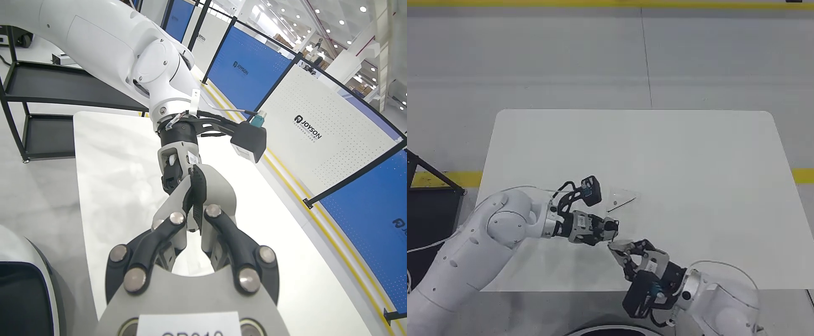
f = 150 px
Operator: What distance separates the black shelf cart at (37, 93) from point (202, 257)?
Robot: around 860 millimetres
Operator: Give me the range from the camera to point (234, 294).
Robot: around 55 millimetres
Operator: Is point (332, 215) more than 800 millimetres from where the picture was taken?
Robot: yes
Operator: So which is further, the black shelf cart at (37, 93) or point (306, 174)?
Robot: point (306, 174)
